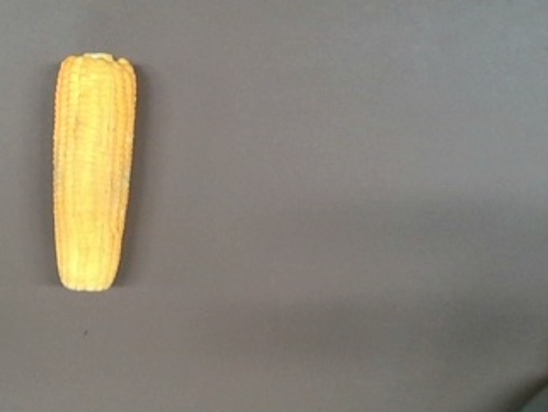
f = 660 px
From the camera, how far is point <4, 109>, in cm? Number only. 42.9
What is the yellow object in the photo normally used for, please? Eating as food
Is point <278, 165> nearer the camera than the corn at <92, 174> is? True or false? false
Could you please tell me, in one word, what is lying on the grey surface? Corn
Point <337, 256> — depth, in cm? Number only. 48.7
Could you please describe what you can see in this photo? A single ear of yellow corn without its husk lies on a plain grey surface, towards the left of the view. The rest of the surface is almost empty, with soft shadows across it and a small dark shape at the bottom right corner.
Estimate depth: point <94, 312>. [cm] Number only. 46.3
